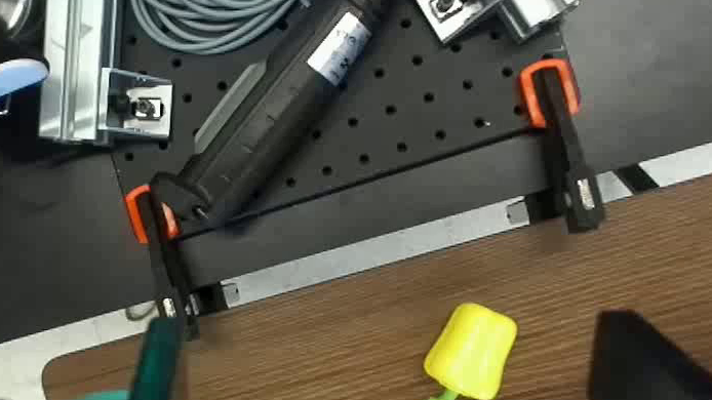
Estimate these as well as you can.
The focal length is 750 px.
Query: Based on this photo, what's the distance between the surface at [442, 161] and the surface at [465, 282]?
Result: 0.085 m
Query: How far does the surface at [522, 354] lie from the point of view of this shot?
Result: 0.524 m
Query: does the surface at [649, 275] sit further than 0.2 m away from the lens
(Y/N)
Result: Y
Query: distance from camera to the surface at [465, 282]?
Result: 0.528 m
